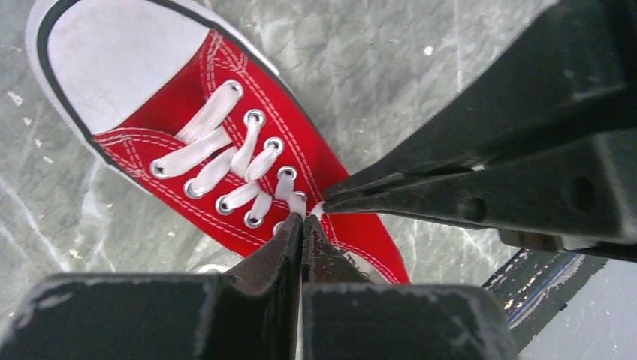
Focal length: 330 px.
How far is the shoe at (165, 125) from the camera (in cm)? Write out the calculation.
Actual size ≈ 8.2 cm
Endpoints: (126, 177), (236, 31)
Size in pixels = √((236 - 126)² + (177 - 31)²) = 183 px
Distance = focal length × actual size / size in pixels = 330 × 8.2 / 183 = 14.8 cm
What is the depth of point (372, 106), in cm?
22.1
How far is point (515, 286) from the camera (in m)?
0.332
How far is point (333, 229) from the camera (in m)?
0.177
